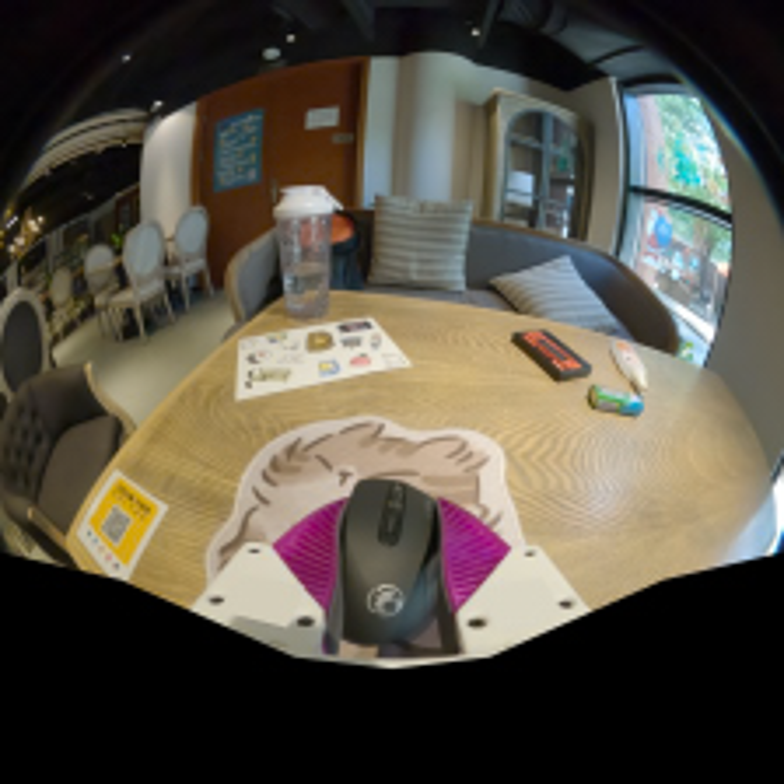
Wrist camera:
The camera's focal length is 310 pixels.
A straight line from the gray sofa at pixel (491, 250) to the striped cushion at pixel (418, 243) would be thirty-four centimetres long.
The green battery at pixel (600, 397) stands two centimetres high.
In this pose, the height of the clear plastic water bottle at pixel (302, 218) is twenty-one centimetres.
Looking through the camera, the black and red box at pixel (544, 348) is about forty-three centimetres away.
